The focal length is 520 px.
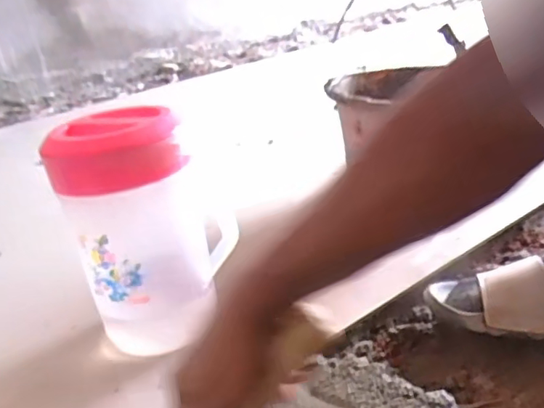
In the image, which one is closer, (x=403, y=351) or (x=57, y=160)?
(x=57, y=160)

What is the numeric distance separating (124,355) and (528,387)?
44.9 cm

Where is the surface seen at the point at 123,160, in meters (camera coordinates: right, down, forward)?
(-0.143, -0.042, 0.496)

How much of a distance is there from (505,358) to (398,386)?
0.511 ft

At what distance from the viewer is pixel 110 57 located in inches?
103.05

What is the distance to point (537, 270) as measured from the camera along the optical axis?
0.570 meters

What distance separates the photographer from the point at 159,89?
2.333m

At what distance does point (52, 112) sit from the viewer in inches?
87.83

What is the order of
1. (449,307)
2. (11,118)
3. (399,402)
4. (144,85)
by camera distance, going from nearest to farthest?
(399,402) < (449,307) < (11,118) < (144,85)

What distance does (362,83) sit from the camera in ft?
3.172

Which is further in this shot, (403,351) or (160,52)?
(160,52)

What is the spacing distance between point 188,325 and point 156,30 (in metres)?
2.351

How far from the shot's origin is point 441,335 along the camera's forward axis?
2.029 feet

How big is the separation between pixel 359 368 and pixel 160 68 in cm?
247.9

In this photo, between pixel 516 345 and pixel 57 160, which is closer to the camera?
pixel 57 160

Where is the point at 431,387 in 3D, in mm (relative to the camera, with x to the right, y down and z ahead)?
(172, 198, 558)

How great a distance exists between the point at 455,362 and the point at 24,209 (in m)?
1.449

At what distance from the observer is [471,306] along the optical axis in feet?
1.878

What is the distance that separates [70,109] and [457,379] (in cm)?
211.5

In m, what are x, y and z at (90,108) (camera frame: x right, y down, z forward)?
(-0.841, -0.442, 2.383)

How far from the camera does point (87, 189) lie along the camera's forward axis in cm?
49.8

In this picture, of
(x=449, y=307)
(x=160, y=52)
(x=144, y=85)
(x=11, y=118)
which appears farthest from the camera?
(x=160, y=52)

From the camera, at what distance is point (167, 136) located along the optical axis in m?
0.528
